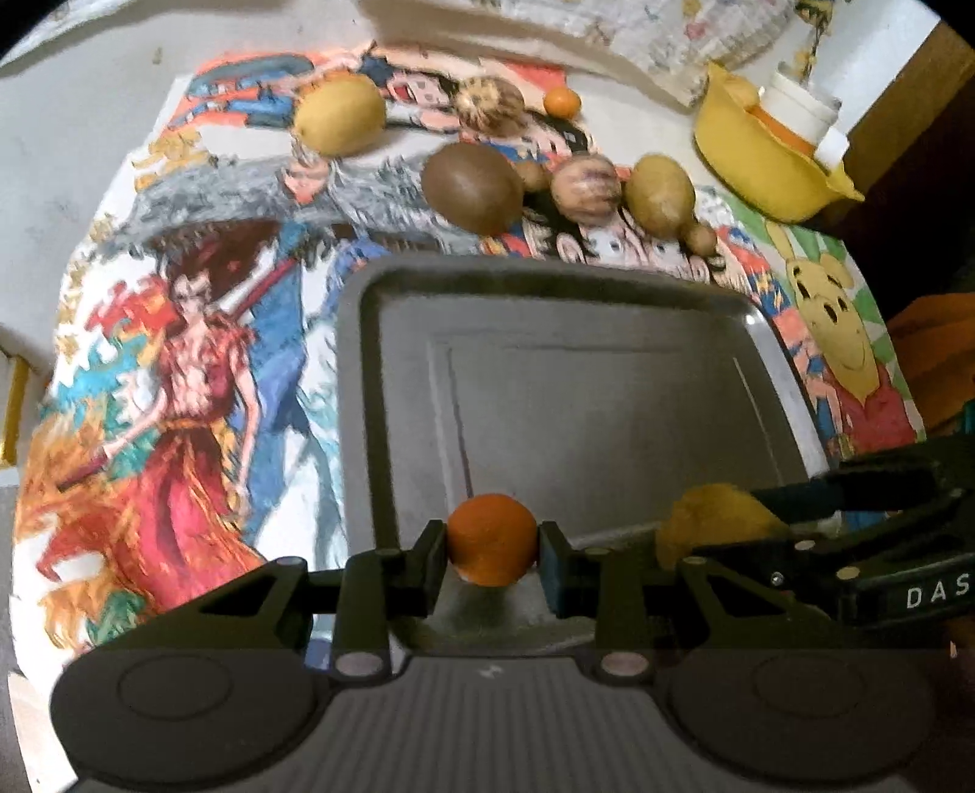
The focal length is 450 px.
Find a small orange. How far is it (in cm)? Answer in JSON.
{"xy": [492, 535], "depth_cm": 14.0}
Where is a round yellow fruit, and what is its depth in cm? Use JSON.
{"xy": [340, 119], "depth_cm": 21.8}
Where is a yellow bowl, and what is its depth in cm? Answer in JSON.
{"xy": [769, 174], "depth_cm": 32.9}
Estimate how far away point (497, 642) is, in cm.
16.8
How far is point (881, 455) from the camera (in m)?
0.156
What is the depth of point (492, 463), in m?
0.203
